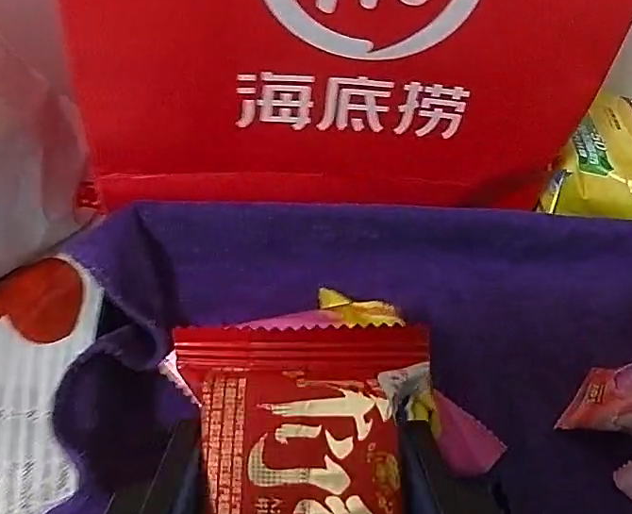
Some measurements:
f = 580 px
The spot at pixel x=306, y=512 nearer to the lens than the spot at pixel x=523, y=437?
Answer: Yes
The spot at pixel x=151, y=173 nearer to the lens than the spot at pixel x=452, y=27?
Answer: No
Depth reading at the spot at pixel x=494, y=141? Answer in a sentence.
Answer: I'd estimate 249 mm.
How much distance separates the camera from the spot at pixel x=573, y=414? Answer in a sentence.
Answer: It's 233 mm away.
Estimate, in the real 3D scene, the distance from the spot at pixel x=494, y=141 to the spot at pixel x=452, y=27. Tell me briefly.
Answer: Around 63 mm, point to point.
Range to the spot at pixel x=36, y=82? Answer in a sentence.
Answer: Its depth is about 245 mm.
